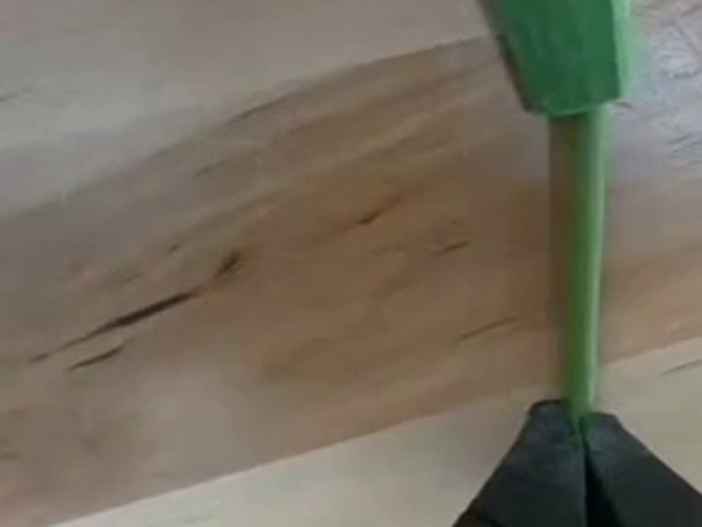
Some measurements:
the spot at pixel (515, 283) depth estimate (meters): 0.080
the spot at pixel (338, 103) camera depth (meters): 0.076
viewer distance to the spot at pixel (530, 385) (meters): 0.082
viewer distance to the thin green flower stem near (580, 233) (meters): 0.078
